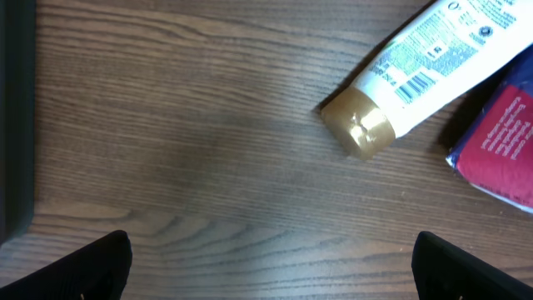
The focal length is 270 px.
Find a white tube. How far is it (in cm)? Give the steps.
Location: (467, 36)
Endpoints: (405, 28), (454, 97)
Size in the image = sqrt((454 - 405)^2 + (97 - 28)^2) = 85 px
Physical size ≈ 5.7 cm
Distance = focal length * physical size / size in the image = 270 * 5.7 / 85 = 18.1 cm
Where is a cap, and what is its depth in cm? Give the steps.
Location: (356, 121)
Endpoints: (336, 97), (380, 149)
Size in the image = sqrt((380 - 336)^2 + (149 - 97)^2) = 68 px
Physical size ≈ 4.4 cm
Distance = focal length * physical size / size in the image = 270 * 4.4 / 68 = 17.5 cm
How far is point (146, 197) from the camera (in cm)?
23.1
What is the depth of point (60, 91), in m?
0.219
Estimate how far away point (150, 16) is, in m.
0.208
